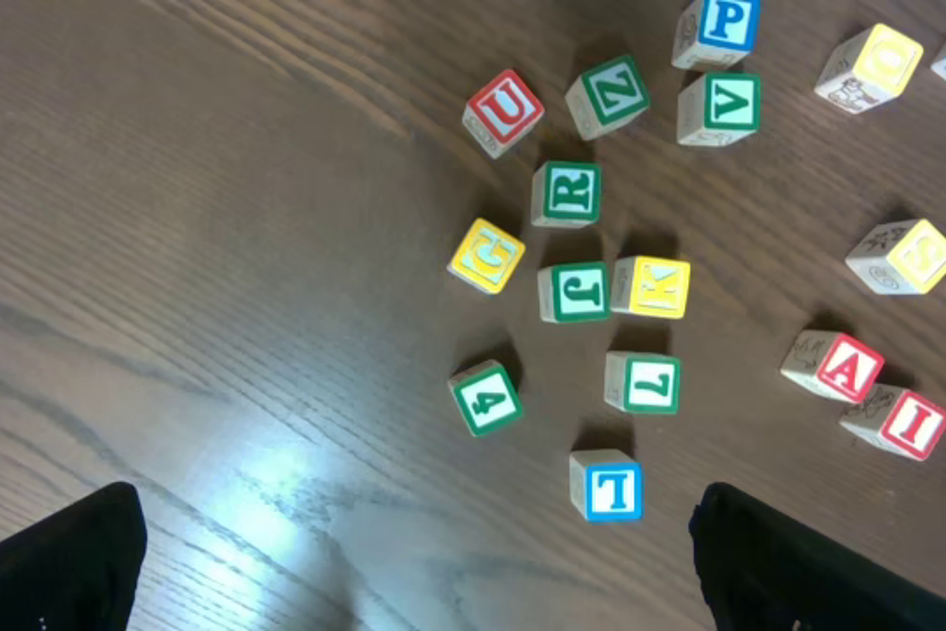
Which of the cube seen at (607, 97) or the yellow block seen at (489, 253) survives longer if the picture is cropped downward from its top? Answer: The yellow block
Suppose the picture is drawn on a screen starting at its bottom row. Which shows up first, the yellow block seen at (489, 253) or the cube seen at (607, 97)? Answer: The yellow block
